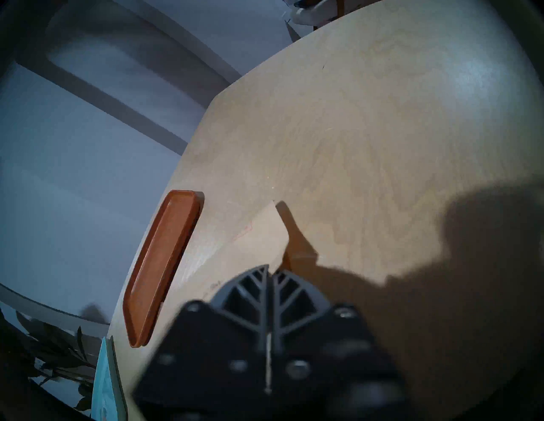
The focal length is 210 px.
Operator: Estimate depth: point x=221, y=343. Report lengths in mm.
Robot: 61 millimetres
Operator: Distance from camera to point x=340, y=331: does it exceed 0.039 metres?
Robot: Yep
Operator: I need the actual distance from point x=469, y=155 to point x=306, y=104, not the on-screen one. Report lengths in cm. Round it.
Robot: 16 centimetres
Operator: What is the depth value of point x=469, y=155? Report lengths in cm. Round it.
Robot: 9 centimetres
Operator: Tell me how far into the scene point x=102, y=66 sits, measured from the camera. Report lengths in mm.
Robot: 1092 millimetres
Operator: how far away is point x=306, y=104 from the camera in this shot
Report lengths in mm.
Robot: 206 millimetres
